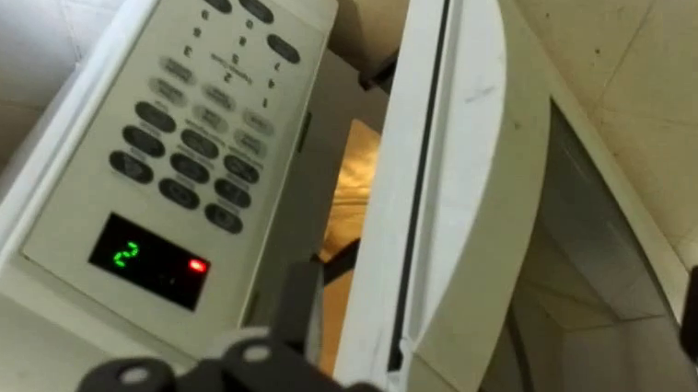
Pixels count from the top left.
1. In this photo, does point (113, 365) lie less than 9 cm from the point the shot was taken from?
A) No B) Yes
A
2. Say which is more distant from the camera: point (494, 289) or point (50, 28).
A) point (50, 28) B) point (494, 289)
A
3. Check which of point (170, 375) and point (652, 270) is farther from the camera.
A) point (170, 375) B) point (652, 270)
B
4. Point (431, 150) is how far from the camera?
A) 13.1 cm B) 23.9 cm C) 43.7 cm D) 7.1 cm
B
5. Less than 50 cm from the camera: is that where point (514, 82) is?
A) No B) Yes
B
